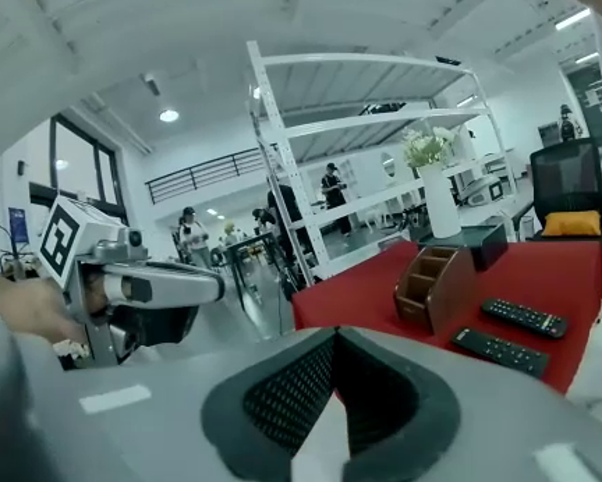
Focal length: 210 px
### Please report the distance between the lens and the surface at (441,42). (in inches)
70.1 in.

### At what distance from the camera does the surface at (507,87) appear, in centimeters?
261.3 cm.

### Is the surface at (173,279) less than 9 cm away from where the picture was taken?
No.

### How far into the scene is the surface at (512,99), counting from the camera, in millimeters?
2670 mm.

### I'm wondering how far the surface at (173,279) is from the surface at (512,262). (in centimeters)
66.7 cm.

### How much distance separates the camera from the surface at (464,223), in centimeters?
123.2 cm.

